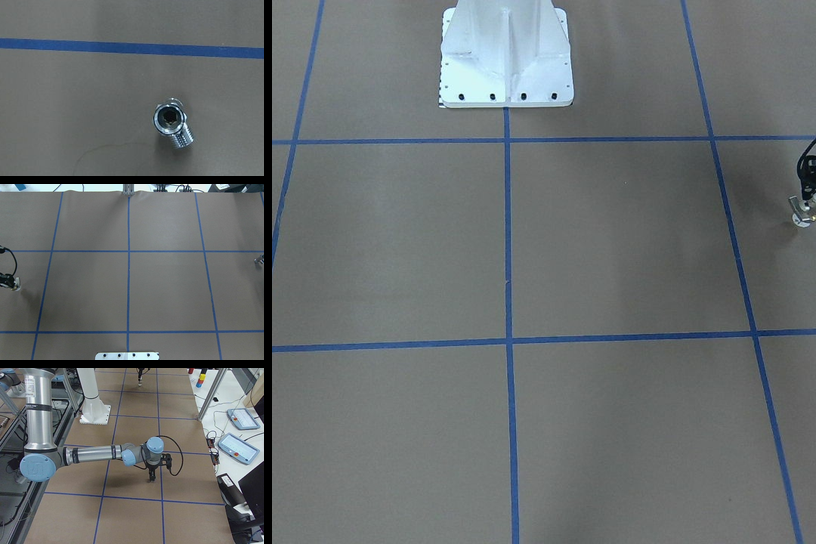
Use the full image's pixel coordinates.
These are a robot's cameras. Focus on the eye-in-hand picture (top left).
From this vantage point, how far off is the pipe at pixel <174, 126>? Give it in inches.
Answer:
9.7 in.
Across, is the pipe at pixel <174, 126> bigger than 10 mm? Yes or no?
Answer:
Yes.
